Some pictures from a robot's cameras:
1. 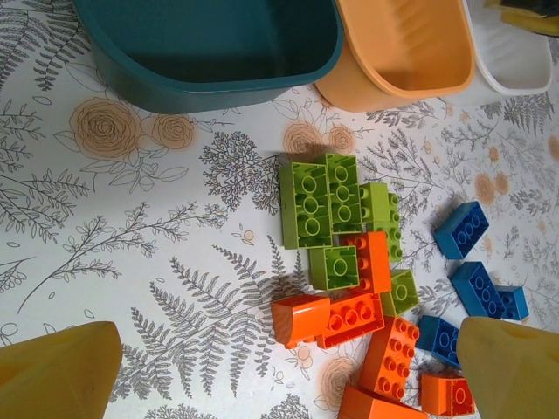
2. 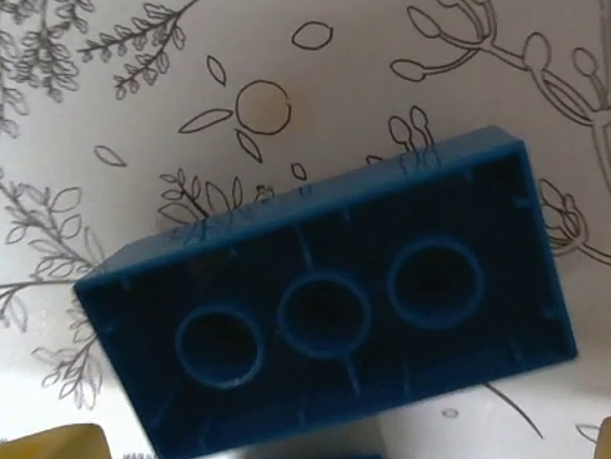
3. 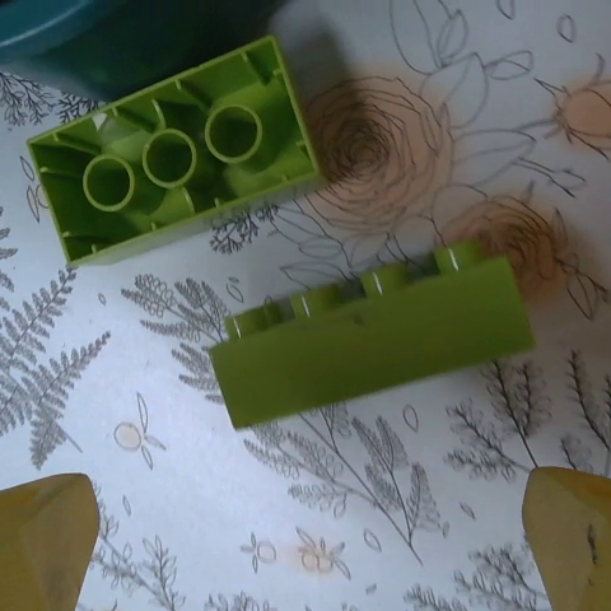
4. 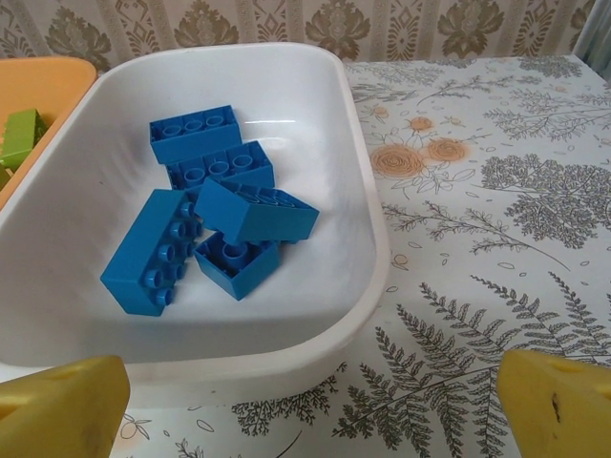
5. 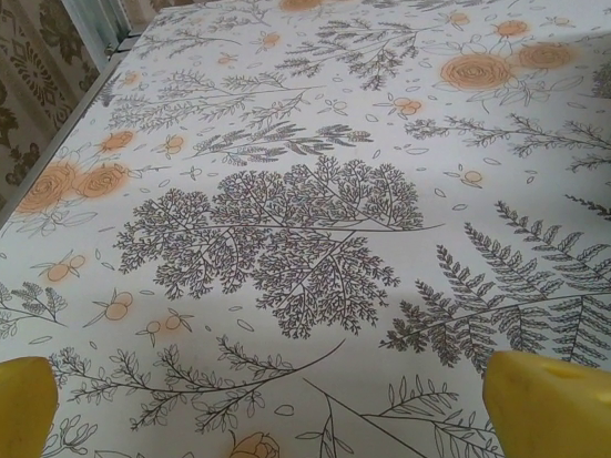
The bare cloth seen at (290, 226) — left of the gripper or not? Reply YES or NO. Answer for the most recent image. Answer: NO
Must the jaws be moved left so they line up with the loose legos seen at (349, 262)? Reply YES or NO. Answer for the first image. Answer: NO
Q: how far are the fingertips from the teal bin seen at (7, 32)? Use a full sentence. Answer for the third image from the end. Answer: From the fingertips, the distance to the teal bin seen at (7, 32) comes to 0.088 m.
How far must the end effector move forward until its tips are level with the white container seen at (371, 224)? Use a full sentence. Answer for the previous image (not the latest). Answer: Only counting the approach direction, the white container seen at (371, 224) is forward of the fingertip plane by 0.064 m.
